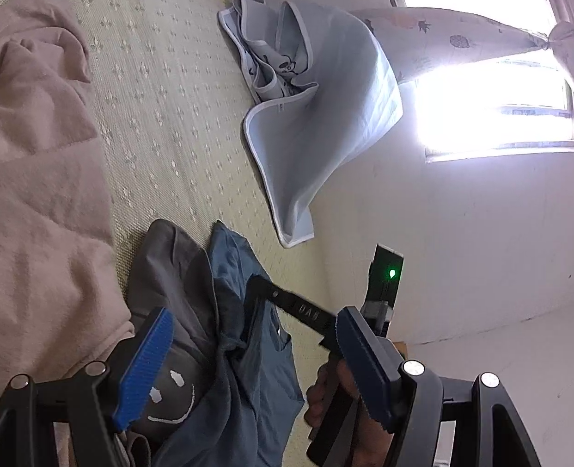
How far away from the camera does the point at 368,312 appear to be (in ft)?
0.795

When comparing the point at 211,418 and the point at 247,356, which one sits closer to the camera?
the point at 211,418

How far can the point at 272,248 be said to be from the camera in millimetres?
645

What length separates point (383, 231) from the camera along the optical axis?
131.3 cm

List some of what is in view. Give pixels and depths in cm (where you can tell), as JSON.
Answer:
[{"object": "window", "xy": [488, 68]}, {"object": "light blue quilt", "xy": [317, 109], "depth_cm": 75.4}]

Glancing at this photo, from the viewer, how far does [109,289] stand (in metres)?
0.122

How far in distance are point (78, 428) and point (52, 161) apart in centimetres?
10.6

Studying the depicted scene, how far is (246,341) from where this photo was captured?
10.80 inches

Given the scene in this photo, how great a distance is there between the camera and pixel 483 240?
1.240m

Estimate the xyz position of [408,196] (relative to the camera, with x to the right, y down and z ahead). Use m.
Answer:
(0.554, -0.168, 1.216)

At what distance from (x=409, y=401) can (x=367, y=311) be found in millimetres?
182

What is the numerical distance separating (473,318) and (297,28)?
176.7cm

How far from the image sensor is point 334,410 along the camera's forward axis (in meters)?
0.228

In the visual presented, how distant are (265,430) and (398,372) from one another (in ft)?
1.521

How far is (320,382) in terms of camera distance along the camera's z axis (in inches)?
9.62

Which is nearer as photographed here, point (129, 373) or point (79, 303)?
point (129, 373)

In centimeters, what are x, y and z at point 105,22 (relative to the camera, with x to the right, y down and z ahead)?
(-18.4, -22.8, 19.6)

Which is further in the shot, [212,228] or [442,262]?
[442,262]
